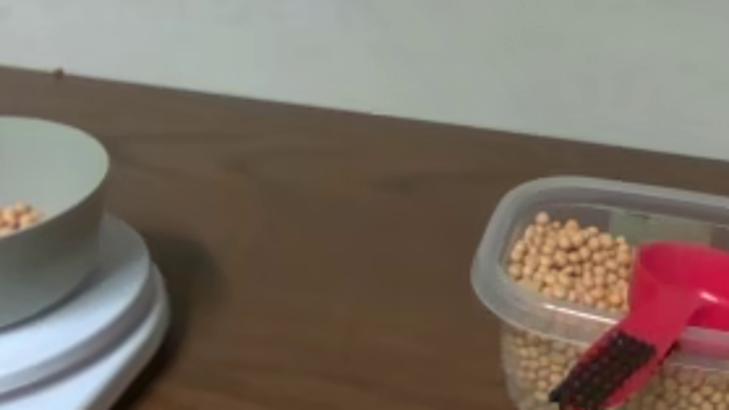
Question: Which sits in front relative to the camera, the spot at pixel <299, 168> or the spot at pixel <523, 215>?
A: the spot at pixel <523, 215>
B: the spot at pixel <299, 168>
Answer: A: the spot at pixel <523, 215>

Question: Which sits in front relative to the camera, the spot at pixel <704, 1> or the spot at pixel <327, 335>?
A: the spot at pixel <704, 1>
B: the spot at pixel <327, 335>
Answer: B: the spot at pixel <327, 335>

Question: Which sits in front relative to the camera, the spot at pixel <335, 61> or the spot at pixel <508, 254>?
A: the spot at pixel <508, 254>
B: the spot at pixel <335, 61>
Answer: A: the spot at pixel <508, 254>

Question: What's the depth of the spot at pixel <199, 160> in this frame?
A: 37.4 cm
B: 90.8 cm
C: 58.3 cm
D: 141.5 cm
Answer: C: 58.3 cm

